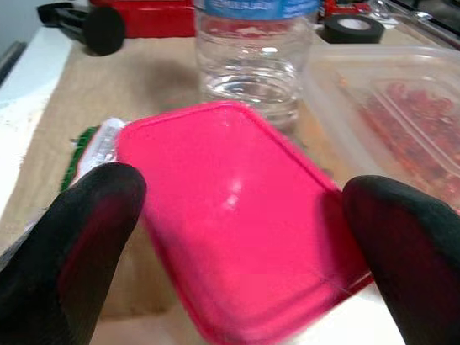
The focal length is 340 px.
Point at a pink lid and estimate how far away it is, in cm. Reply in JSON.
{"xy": [256, 247], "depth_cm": 10.0}
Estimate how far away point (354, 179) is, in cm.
9.6
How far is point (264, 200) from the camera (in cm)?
11.1
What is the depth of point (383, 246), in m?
0.080
